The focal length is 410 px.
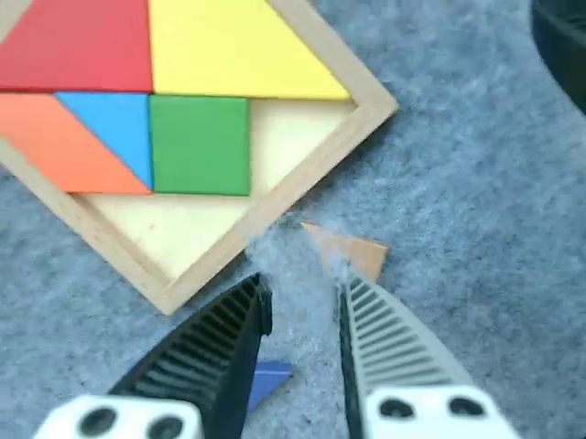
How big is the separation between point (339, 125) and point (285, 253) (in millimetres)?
50

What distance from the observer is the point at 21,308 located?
0.577ft

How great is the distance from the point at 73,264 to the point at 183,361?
10.5cm

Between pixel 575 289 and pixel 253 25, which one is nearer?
pixel 253 25

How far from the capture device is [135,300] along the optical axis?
17.2cm

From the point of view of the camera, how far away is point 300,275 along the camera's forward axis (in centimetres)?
12.8

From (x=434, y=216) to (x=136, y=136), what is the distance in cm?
11.3

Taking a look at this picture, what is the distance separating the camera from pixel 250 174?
15.0 centimetres

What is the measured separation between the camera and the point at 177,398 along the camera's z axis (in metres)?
0.079

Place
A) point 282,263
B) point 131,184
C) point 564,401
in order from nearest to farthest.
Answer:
1. point 282,263
2. point 131,184
3. point 564,401

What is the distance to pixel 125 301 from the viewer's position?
0.173 m

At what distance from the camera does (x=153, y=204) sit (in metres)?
0.160

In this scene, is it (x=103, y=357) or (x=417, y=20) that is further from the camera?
(x=103, y=357)

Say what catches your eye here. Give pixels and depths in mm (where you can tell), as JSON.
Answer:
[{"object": "tan triangle", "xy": [351, 252]}, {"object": "tray", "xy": [288, 190], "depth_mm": 155}]

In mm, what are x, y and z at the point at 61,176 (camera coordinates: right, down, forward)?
(-85, -16, 152)

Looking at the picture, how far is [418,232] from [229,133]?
0.081 m

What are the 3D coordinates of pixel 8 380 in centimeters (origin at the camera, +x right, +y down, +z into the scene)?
(-12.7, 7.1, 18.4)

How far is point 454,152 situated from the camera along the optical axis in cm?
15.2
